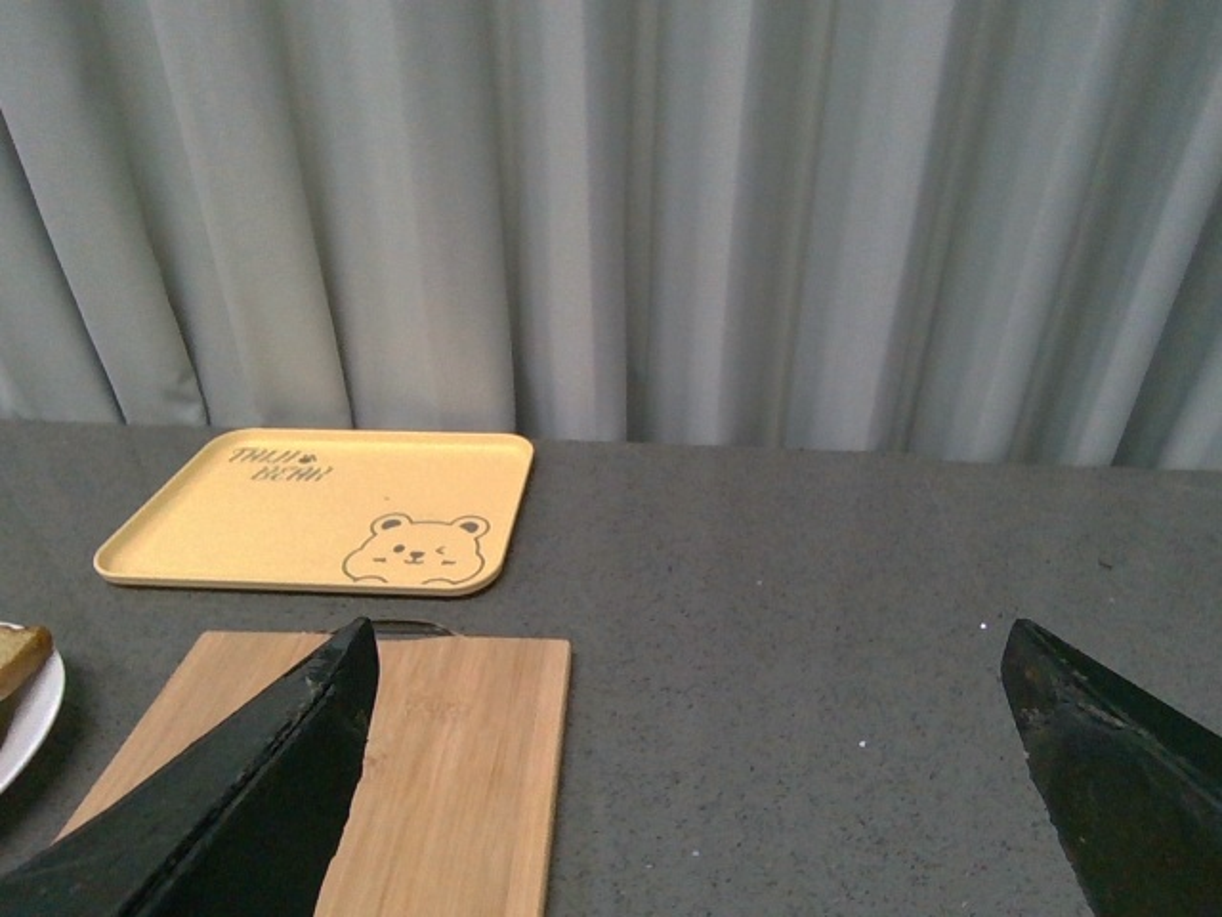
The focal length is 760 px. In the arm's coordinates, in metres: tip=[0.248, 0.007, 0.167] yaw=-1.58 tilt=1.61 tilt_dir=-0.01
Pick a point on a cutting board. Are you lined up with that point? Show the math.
Cutting board: pixel (447, 835)
Spot straight below the gripper: below the image
Gap right in the image ≈ -0.093 m
Gap up in the image ≈ 0.159 m
Image right, in the arm's axes = (cos(yaw), sin(yaw)) = (cos(-1.58), sin(-1.58)) = (-0.009, -1.000)
Image up, in the arm's axes = (-sin(yaw), cos(yaw)) = (1.000, -0.009)
Move = gap right · image right + gap up · image up = -0.093 · (-0.009, -1.000) + 0.159 · (1.000, -0.009) = (0.160, 0.092) m
Target = tip + move = (0.248, 0.007) + (0.160, 0.092) = (0.408, 0.099) m
Distance to move = √(0.160² + 0.092²) = 0.185 m
Lined up (within 0.02 m)? 0.185 ≥ 0.02, so no
